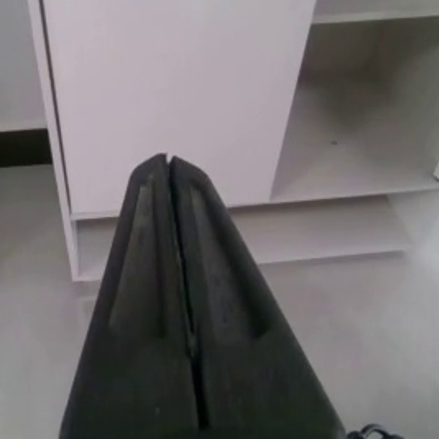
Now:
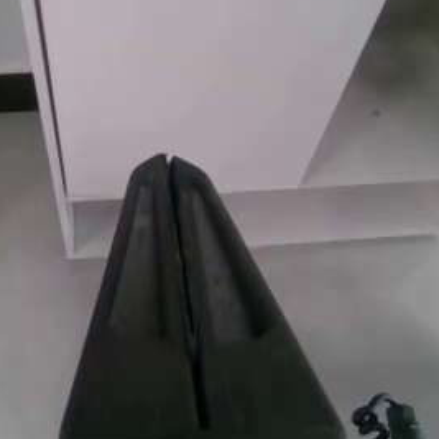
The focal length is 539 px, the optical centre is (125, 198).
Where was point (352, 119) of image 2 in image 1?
[312, 148]
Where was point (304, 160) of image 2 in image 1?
[270, 173]
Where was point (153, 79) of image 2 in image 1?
[138, 102]
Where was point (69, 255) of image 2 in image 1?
[74, 277]
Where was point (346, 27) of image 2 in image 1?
[283, 53]
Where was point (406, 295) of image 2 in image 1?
[380, 302]
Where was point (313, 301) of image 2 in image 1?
[295, 311]
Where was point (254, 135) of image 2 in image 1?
[224, 151]
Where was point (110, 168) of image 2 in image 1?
[107, 186]
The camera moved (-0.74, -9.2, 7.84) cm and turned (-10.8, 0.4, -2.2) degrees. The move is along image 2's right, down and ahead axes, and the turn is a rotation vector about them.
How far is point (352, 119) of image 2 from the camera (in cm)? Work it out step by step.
In image 1: (312, 148)
Lens distortion: small
With the camera's turn undone = (312, 148) rotated by (10.8, -0.4, 2.2) degrees = (318, 50)
Shift in y = 50 - 119 = -69 px
Pixels from centre = 50 - 198 = -148 px
Depth = (focal length × move down - pixels from centre × move ahead) / shift = (539 × (-9.2) - (-148) × 7.84) / (-69) = (-4958.8 - (-1160.32)) / (-69) = -3798.48 / (-69) = 55.1 cm
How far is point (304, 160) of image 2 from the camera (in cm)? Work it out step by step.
In image 1: (270, 173)
Lens distortion: small
With the camera's turn undone = (270, 173) rotated by (10.8, -0.4, 2.2) degrees = (273, 75)
Shift in y = 75 - 160 = -85 px
Pixels from centre = 75 - 198 = -123 px
Depth = (focal length × move down - pixels from centre × move ahead) / shift = (539 × (-9.2) - (-123) × 7.84) / (-85) = (-4958.8 - (-964.32)) / (-85) = -3994.48 / (-85) = 47.0 cm
